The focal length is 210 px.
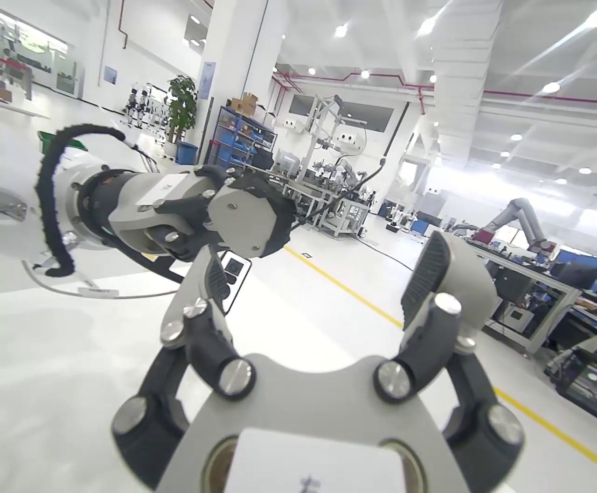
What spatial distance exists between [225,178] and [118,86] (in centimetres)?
755.9

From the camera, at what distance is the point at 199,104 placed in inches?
181.47

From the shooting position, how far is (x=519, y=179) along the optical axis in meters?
5.555

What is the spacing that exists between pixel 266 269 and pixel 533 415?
2.437 m

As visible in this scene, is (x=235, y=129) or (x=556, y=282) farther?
(x=235, y=129)

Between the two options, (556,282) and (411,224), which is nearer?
(556,282)

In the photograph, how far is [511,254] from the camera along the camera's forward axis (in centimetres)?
281.3

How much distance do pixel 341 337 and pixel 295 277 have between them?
80.3cm

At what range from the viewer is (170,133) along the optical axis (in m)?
4.685

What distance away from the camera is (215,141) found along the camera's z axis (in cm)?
468.4

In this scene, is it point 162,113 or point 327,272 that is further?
point 162,113

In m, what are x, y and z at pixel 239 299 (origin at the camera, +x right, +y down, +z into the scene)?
(-0.182, 0.162, 0.486)

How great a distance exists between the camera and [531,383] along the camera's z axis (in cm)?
194.9

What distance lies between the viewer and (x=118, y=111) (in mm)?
5106

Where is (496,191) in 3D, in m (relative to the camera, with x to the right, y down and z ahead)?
(5.029, -1.103, 5.778)

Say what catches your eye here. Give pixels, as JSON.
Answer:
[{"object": "zip tie", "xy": [335, 199]}]

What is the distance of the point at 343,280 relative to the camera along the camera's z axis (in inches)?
99.64

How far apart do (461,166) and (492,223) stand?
4150 millimetres
